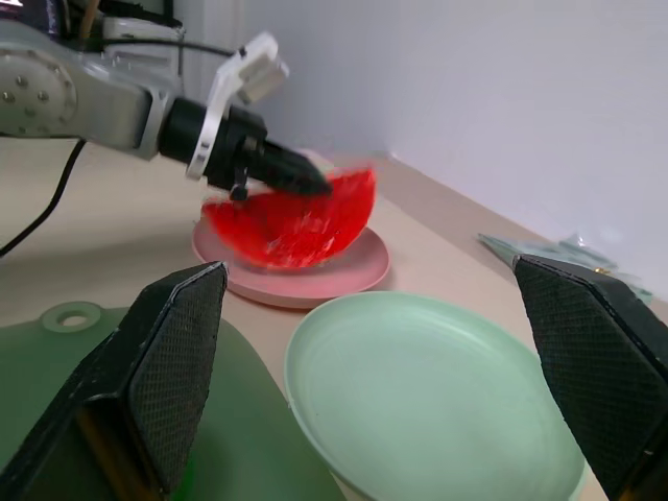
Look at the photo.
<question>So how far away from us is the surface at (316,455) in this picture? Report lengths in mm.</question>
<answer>around 223 millimetres</answer>
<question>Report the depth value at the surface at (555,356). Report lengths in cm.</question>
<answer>around 8 centimetres</answer>
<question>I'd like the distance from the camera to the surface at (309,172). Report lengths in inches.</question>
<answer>around 14 inches</answer>
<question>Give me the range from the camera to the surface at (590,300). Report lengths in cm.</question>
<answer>around 7 centimetres</answer>
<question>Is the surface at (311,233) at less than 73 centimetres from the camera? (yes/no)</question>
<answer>yes</answer>
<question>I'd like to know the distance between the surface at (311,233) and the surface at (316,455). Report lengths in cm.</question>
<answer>around 20 centimetres</answer>
